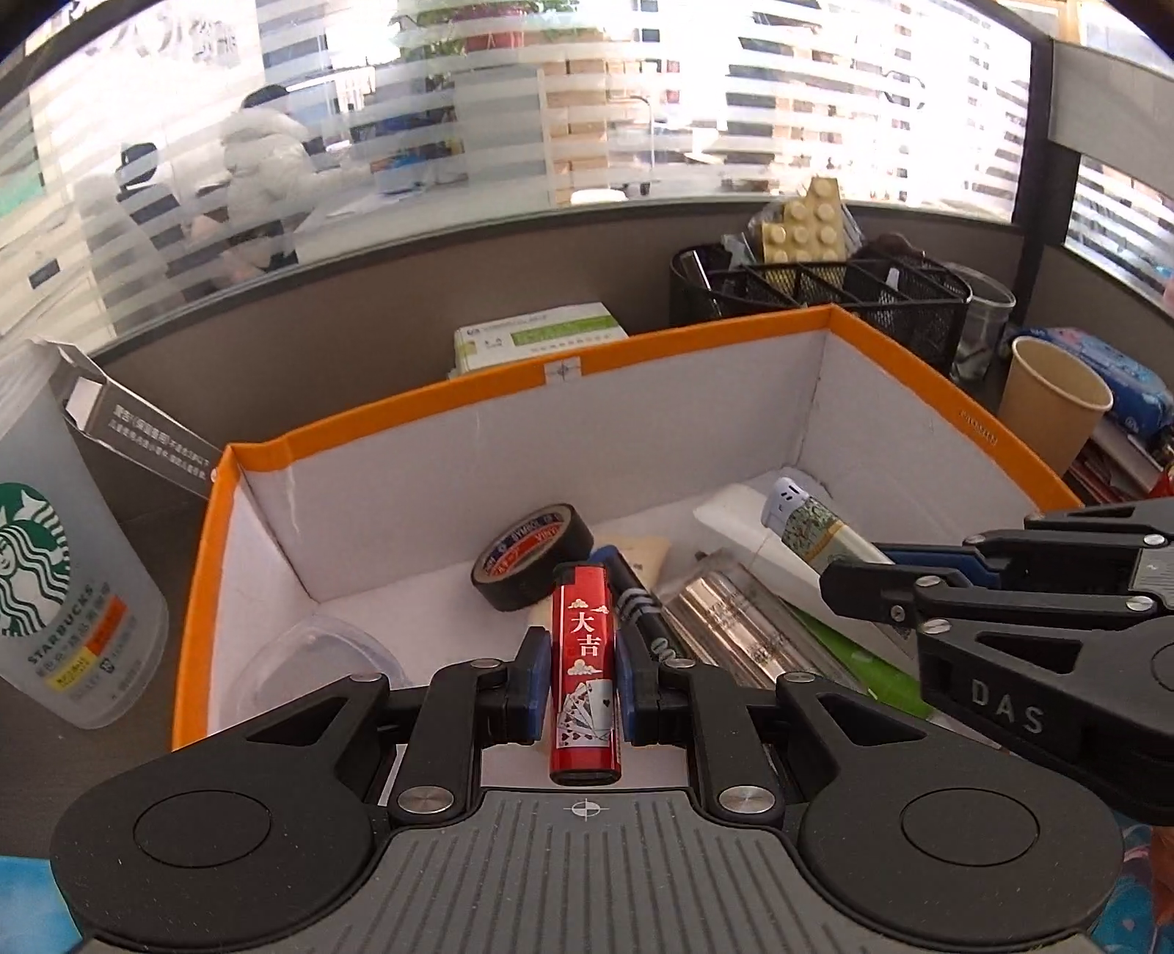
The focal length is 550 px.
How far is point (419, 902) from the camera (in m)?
0.043
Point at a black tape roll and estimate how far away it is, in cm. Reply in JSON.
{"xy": [533, 547], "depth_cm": 23.4}
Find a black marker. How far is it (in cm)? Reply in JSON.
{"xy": [643, 605], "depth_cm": 20.0}
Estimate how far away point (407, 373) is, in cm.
32.0
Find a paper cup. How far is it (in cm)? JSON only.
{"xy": [1054, 400], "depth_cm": 21.8}
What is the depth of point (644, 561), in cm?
24.4
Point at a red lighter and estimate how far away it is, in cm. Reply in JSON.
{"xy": [585, 675], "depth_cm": 13.1}
